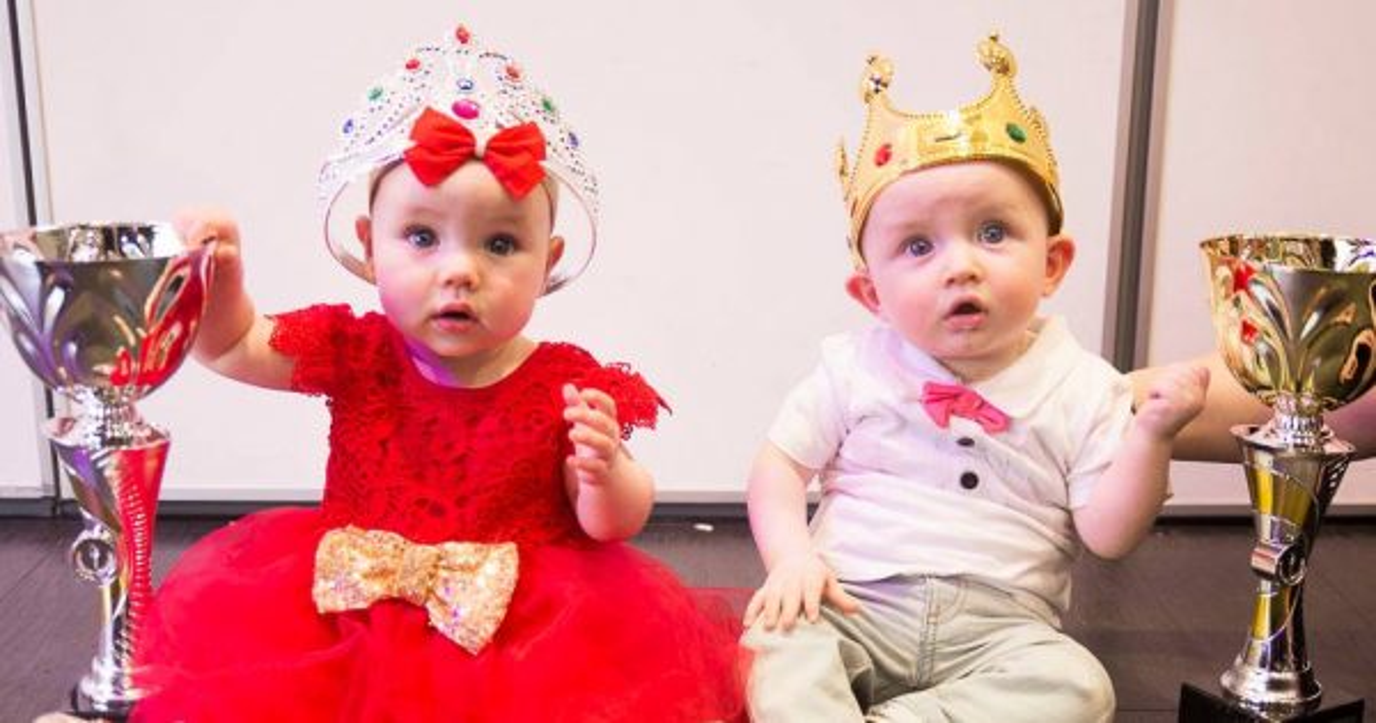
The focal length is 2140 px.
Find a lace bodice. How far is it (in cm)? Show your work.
Position in the image: (446, 434)
Edges: (294, 384), (652, 425)
Span in the image = sqrt((652 - 294)^2 + (425 - 384)^2) = 360 px
Physical span ≈ 23.2 cm
Depth = focal length * physical span / span in the image = 2140 * 23.2 / 360 = 137.9 cm
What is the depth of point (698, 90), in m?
1.878
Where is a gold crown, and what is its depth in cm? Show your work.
Position in the image: (946, 138)
Edges: (838, 159), (1042, 120)
Span in the image = sqrt((1042 - 838)^2 + (159 - 120)^2) = 208 px
Physical span ≈ 13.5 cm
Depth = focal length * physical span / span in the image = 2140 * 13.5 / 208 = 138.9 cm
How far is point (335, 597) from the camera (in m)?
1.324
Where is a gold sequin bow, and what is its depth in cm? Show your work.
Position in the image: (418, 579)
Edges: (317, 563), (510, 595)
Span in the image = sqrt((510 - 317)^2 + (595 - 563)^2) = 196 px
Physical span ≈ 12.1 cm
Depth = focal length * physical span / span in the image = 2140 * 12.1 / 196 = 132.1 cm
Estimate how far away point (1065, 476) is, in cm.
142.5
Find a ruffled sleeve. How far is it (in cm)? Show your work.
Position in the image: (618, 389)
Edges: (558, 345), (657, 418)
Span in the image = sqrt((657 - 558)^2 + (418 - 345)^2) = 123 px
Physical span ≈ 7.9 cm
Depth = focal length * physical span / span in the image = 2140 * 7.9 / 123 = 137.4 cm
